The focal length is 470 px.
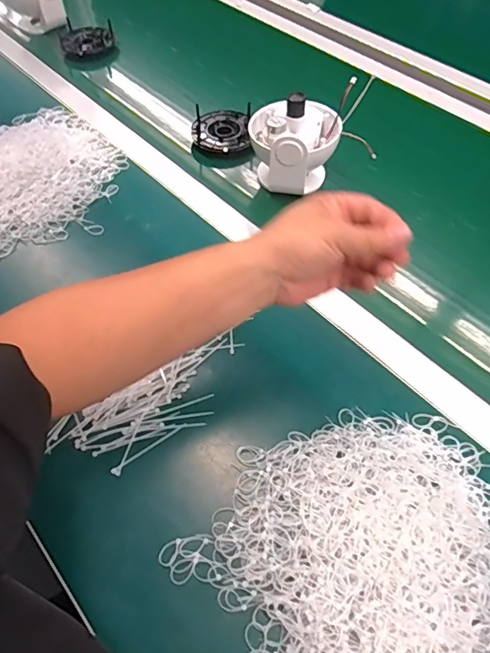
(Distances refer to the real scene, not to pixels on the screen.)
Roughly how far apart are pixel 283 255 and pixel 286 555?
24.0 centimetres

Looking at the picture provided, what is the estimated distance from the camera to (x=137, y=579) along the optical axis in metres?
0.381

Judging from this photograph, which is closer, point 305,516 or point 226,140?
point 305,516

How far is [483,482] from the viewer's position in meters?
0.412

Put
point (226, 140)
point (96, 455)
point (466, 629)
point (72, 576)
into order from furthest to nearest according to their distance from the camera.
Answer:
point (226, 140)
point (96, 455)
point (72, 576)
point (466, 629)

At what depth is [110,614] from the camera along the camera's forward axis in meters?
0.368

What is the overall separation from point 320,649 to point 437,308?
35.5cm

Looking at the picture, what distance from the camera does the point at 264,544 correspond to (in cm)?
38.6

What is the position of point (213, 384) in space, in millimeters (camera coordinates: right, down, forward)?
(-33, 60, 482)

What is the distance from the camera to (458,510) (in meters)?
0.380

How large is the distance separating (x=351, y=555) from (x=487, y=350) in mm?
272

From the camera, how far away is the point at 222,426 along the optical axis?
1.497 ft

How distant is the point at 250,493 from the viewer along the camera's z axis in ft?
1.351

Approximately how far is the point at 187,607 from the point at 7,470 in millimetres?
193

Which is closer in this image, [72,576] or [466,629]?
[466,629]

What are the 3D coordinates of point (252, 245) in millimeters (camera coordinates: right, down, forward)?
(6, -64, 374)

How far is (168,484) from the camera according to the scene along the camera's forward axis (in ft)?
1.401

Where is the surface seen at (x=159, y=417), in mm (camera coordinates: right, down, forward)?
(-84, 88, 460)

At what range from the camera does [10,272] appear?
1.889ft

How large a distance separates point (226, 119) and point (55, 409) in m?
0.535

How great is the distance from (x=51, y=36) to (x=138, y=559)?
96.5 cm

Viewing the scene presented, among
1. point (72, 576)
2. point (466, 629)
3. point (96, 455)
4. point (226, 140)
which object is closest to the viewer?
point (466, 629)

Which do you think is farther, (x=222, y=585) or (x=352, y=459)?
(x=352, y=459)
